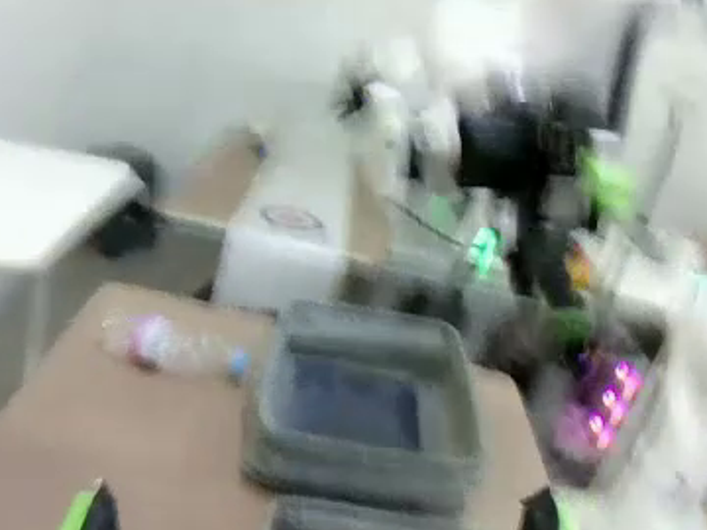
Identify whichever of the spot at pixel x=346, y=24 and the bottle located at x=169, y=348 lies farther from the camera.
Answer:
The spot at pixel x=346, y=24, it's more distant.
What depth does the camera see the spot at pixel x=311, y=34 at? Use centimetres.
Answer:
347.4 cm, roughly.
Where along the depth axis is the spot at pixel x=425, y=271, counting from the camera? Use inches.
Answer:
It's roughly 74.2 in from the lens.
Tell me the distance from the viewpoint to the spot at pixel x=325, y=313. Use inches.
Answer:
Estimated at 34.6 in.
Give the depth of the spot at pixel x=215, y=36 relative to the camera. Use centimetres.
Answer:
346.6 cm, roughly.
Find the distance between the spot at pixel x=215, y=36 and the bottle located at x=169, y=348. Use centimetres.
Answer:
Somewhere around 299.9 cm.
